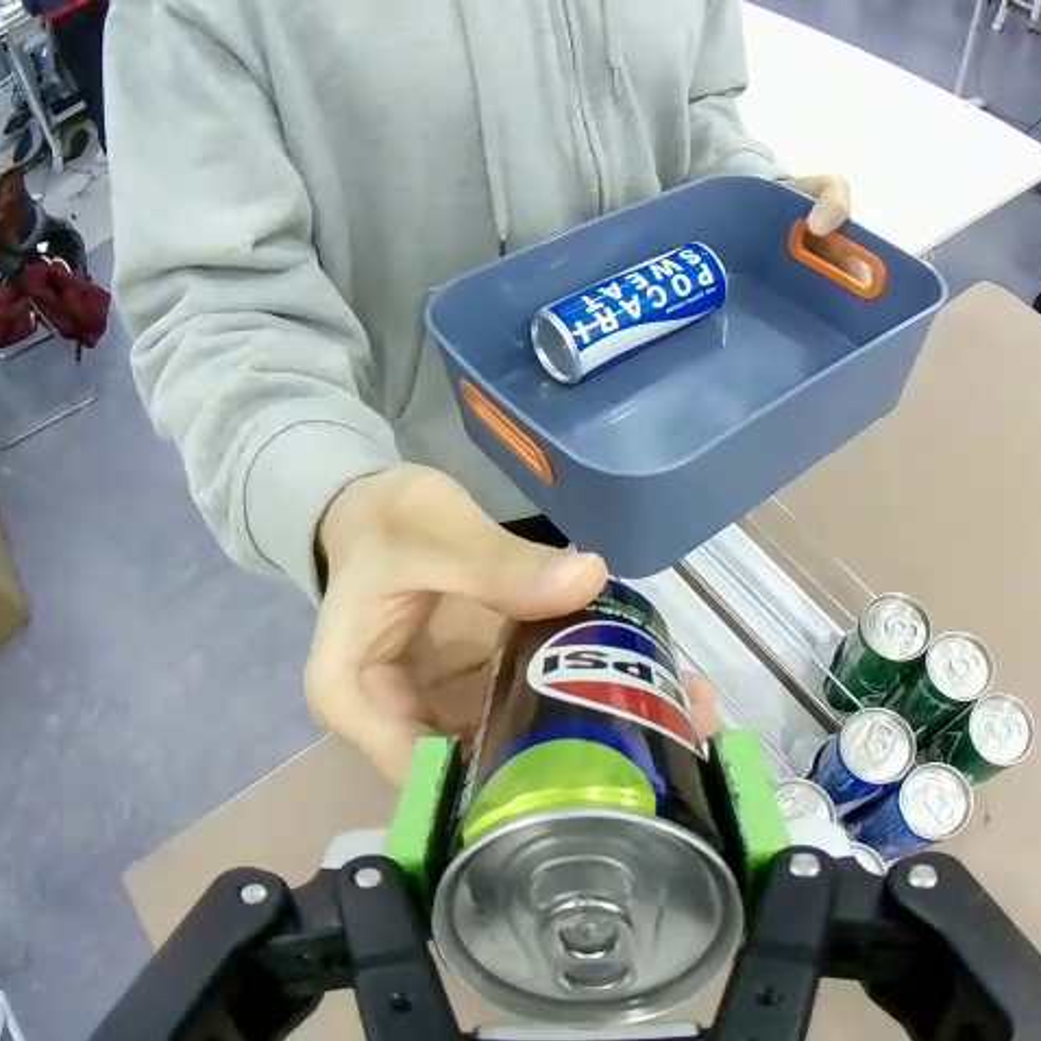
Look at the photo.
**What does the blue-white lettered can located at (630, 308) measure across in cm? Use a full sentence.**
The width across the blue-white lettered can located at (630, 308) works out to 5.1 cm.

**For my depth test, please say which of the blue-white lettered can located at (630, 308) and the black can located at (595, 880) is the farther object. Use a full sentence.**
From the camera's viewpoint, the farther of the blue-white lettered can located at (630, 308) and the black can located at (595, 880) is the blue-white lettered can.

**distance the black can located at (595, 880) and the blue-white lettered can located at (630, 308)
I need it in cm. Use a full sentence.**
A straight line from the black can located at (595, 880) to the blue-white lettered can located at (630, 308) would be 42.1 cm long.

